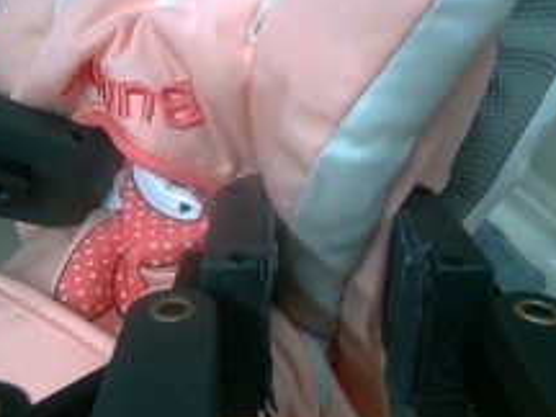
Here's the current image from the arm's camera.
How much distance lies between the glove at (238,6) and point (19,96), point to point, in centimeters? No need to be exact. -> 4 centimeters
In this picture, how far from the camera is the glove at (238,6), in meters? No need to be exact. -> Somewhere near 0.08 meters.
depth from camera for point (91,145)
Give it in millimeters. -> About 92 millimeters.
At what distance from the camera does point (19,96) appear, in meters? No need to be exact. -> I'd estimate 0.10 meters.
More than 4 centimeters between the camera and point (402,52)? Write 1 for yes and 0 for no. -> 1
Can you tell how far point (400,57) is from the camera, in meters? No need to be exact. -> It's about 0.07 meters away.
